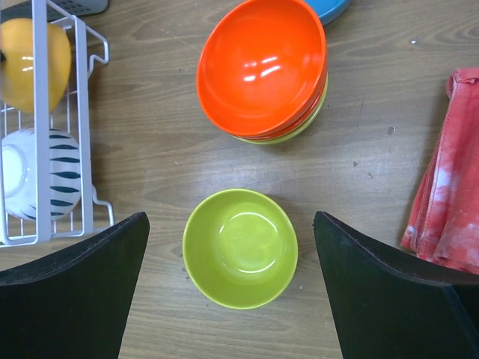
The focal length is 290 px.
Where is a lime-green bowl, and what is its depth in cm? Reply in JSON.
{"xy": [240, 243], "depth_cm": 32.0}
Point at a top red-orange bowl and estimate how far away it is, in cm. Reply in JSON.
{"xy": [262, 65], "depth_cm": 25.1}
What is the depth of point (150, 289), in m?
0.357
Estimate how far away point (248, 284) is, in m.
0.305
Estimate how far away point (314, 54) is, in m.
0.215
